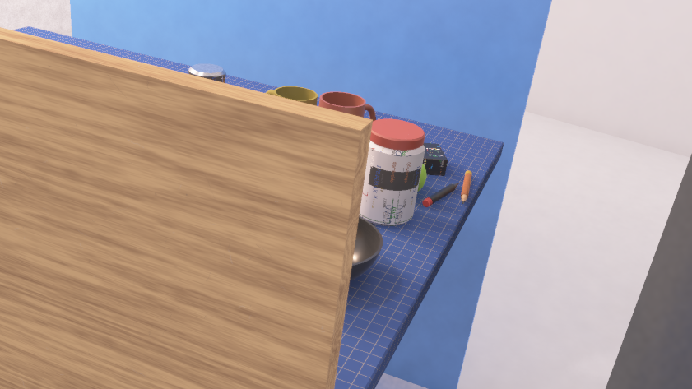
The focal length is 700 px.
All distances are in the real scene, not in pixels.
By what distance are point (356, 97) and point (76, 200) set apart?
658 millimetres

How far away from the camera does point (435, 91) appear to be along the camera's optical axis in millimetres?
1444

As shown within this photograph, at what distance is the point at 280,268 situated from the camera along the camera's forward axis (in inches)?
17.07

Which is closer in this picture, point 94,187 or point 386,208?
point 94,187

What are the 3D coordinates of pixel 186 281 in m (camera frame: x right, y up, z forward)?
(-0.106, -0.058, 0.467)

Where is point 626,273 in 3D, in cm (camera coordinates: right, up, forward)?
(95.2, -26.8, 237.4)

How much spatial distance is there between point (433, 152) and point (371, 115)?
115 mm

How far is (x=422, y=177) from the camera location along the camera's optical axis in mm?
1006

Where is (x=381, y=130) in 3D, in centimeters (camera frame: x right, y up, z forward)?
(4.6, 8.2, 90.1)

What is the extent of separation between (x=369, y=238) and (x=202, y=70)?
37.4 cm

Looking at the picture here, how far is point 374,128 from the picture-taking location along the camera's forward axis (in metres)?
0.90

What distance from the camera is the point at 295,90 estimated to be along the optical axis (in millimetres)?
1150

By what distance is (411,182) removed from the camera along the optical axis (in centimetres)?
91.3

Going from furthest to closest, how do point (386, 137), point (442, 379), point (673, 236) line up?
point (442, 379), point (673, 236), point (386, 137)

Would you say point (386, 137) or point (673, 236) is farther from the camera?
point (673, 236)

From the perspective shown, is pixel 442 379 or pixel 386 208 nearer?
pixel 386 208

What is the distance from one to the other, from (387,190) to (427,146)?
0.827ft

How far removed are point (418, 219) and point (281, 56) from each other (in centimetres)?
71.1

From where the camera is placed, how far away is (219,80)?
101.1 cm

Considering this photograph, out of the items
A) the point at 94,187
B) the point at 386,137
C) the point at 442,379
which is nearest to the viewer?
the point at 94,187

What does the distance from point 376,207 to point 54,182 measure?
0.50m

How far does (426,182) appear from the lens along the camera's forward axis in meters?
1.08

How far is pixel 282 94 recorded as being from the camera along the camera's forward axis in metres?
1.14
